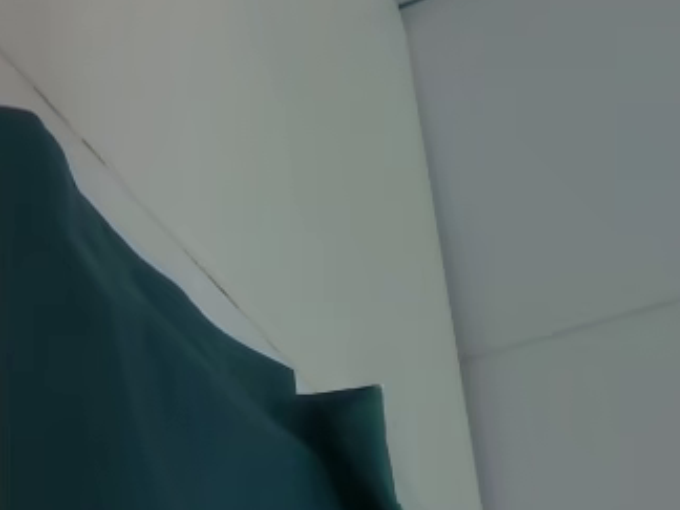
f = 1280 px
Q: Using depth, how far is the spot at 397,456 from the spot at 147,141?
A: Roughly 31.2 centimeters.
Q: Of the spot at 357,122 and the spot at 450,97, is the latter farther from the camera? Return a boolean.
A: True
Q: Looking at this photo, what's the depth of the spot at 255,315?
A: Roughly 60.1 centimeters.
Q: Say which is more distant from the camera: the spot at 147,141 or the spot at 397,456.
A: The spot at 397,456.
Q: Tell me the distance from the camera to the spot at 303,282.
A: Roughly 69.1 centimeters.
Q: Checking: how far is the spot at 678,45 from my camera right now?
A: Roughly 110.0 centimeters.
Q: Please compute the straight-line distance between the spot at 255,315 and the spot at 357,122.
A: Roughly 36.2 centimeters.
